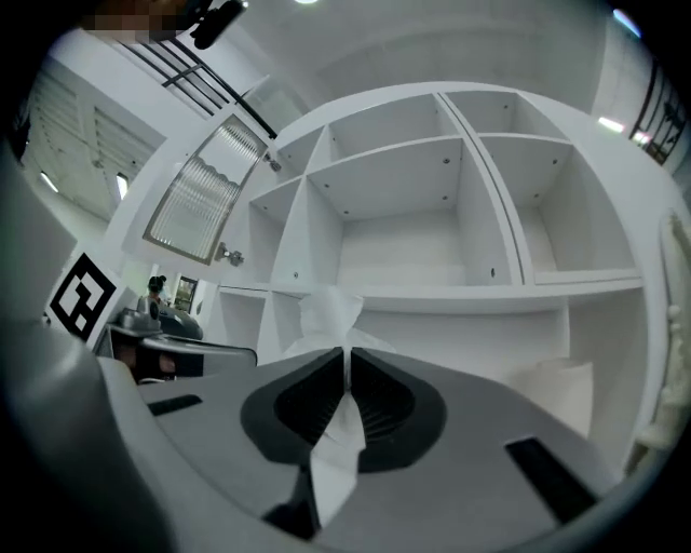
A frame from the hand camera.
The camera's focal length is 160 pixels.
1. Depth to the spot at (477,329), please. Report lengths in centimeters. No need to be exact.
33
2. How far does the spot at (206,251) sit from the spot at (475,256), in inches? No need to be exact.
28
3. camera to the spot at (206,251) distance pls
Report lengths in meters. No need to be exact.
0.41
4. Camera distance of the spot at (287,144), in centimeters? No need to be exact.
61
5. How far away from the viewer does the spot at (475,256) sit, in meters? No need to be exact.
0.29
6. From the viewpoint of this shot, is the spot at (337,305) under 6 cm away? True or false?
False.
